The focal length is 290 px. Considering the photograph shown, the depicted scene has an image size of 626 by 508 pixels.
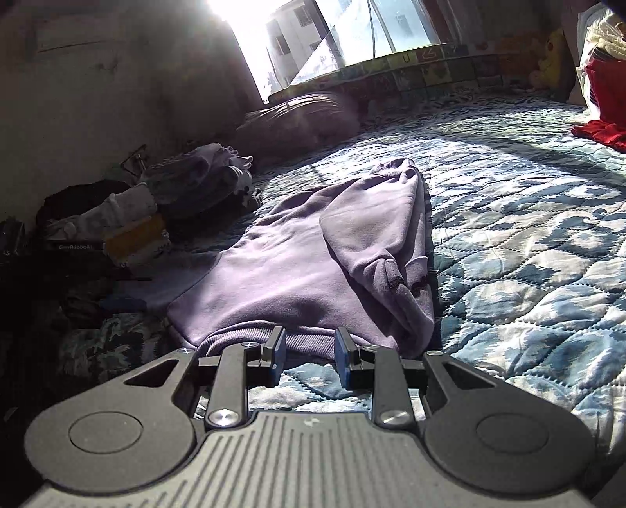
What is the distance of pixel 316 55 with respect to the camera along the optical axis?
61.18 inches

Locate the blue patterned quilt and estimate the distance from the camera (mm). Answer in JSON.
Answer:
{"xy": [527, 242], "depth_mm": 213}

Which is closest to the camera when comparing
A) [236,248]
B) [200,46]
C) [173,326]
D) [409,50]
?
[173,326]

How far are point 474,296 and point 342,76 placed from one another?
5.990ft

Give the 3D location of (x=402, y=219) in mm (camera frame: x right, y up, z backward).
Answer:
(94, 45, -282)

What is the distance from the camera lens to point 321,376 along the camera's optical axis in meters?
0.195

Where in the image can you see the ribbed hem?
[243,335]

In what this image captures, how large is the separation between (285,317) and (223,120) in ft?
7.275

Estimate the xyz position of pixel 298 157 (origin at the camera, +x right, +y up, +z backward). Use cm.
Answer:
(-5.0, 50.5, -131.9)

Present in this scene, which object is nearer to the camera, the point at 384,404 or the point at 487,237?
the point at 384,404

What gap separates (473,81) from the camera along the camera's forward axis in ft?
4.335

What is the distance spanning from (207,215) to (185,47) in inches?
82.28

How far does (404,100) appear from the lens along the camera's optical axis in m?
1.560

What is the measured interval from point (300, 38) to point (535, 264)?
207.0 cm

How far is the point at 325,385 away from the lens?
18.7 centimetres

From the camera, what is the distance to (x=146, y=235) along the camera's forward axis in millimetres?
643

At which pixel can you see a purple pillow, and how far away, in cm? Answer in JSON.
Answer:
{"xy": [301, 117], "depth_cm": 130.7}

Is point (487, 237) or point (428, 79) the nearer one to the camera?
point (487, 237)

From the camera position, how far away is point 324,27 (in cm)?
147.1

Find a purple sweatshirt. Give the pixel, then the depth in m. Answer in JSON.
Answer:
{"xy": [297, 266], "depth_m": 0.323}

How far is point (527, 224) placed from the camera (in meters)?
0.235
